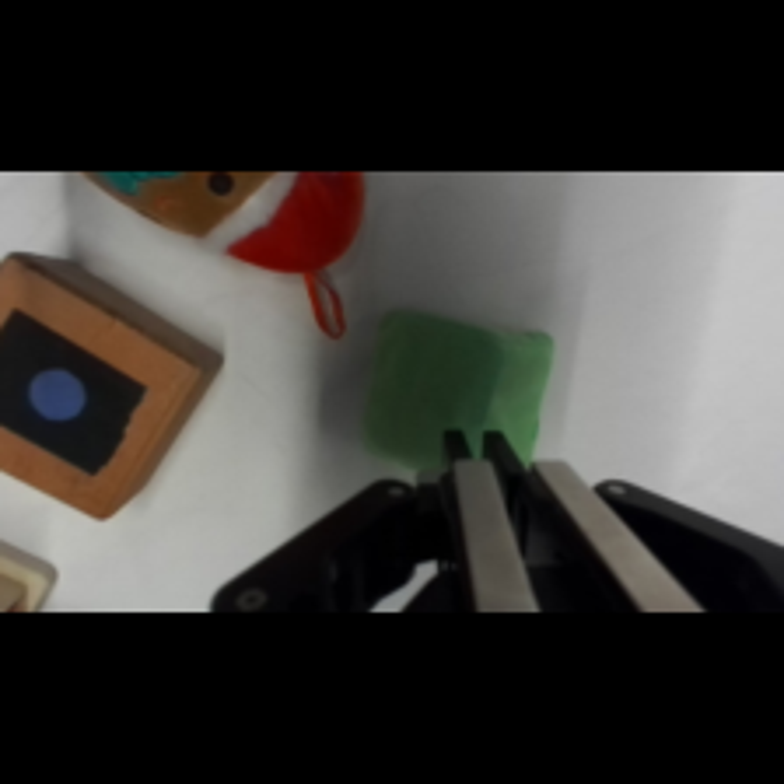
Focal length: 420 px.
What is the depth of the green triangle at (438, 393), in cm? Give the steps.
Real size: about 8.6 cm
Edge pixels: (371, 381), (536, 412)
Size in the image = sqrt((536 - 371)^2 + (412 - 381)^2) = 168 px
Distance from the camera = focal length * real size / size in the image = 420 * 8.6 / 168 = 21.5 cm
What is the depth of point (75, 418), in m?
0.185
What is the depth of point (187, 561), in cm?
24.2
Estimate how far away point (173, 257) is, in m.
0.210
